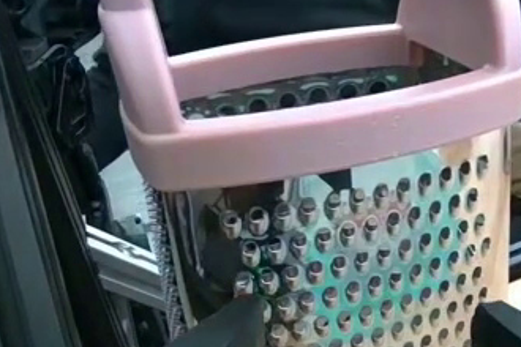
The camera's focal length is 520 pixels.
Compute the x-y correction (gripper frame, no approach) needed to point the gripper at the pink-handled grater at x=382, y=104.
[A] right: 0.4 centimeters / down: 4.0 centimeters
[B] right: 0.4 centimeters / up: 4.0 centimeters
[B] right: 0.4 centimeters / up: 4.0 centimeters
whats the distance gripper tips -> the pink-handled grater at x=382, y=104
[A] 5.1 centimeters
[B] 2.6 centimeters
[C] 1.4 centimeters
[A] 5.1 centimeters
